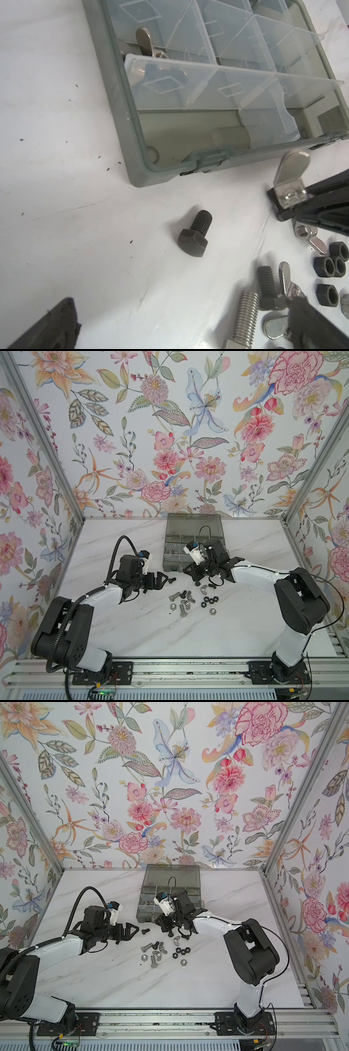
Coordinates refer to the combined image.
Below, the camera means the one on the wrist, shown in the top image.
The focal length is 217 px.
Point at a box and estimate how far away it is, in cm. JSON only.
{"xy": [138, 150], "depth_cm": 13.1}
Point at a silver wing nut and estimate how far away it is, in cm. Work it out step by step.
Location: (290, 176)
Opposite edges: (289, 207), (293, 149)
Apparent span = √((293 - 289)² + (207 - 149)²) = 58 px
True span ≈ 3.8 cm
Depth = focal length · true span / apparent span = 217 · 3.8 / 58 = 14.2 cm
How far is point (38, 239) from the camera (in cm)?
13.3
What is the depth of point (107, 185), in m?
0.162
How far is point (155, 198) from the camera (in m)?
0.177
